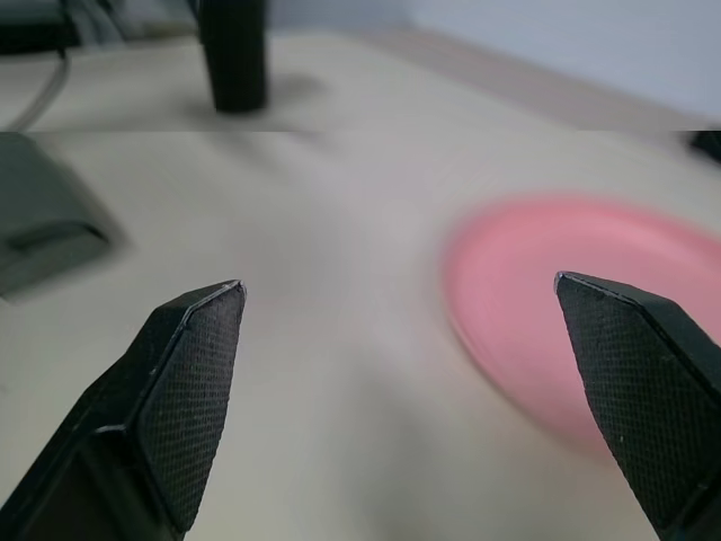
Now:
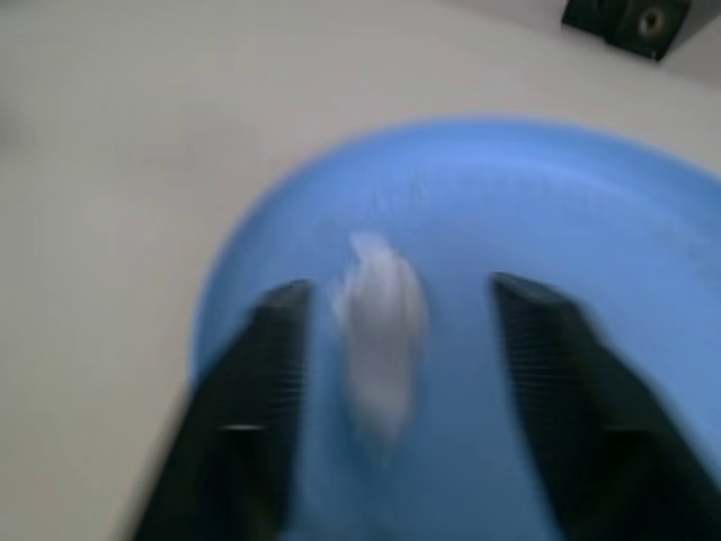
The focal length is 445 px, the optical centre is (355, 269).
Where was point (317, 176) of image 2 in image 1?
[493, 222]
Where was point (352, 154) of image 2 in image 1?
[516, 214]
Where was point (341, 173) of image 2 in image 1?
[508, 224]
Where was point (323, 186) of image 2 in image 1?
[496, 229]
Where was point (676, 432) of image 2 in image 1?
on the gripper
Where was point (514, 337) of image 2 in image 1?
on the gripper
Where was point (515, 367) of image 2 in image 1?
on the gripper
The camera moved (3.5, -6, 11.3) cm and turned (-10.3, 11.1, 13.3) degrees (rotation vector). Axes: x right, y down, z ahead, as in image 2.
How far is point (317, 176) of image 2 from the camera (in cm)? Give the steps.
Same point in image 1: (493, 222)
Lens distortion: small
With the camera's turn undone = (493, 222) rotated by (10.3, -11.1, -13.3) degrees = (383, 121)
Shift in x = 383 - 317 = 66 px
Pixels from centre = 383 - 355 = 28 px
Depth = (focal length * move right - pixels from centre * move ahead) / shift = (445 * 3.5 - 28 * 11.3) / 66 = (1557.5 - 316.4) / 66 = 1241.1 / 66 = 18.8 cm
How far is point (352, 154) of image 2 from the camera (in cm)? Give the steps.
Same point in image 1: (516, 214)
Lens distortion: small
With the camera's turn undone = (516, 214) rotated by (10.3, -11.1, -13.3) degrees = (403, 109)
Shift in x = 403 - 352 = 51 px
Pixels from centre = 403 - 355 = 48 px
Depth = (focal length * move right - pixels from centre * move ahead) / shift = (445 * 3.5 - 48 * 11.3) / 51 = (1557.5 - 542.4) / 51 = 1015.1 / 51 = 19.9 cm
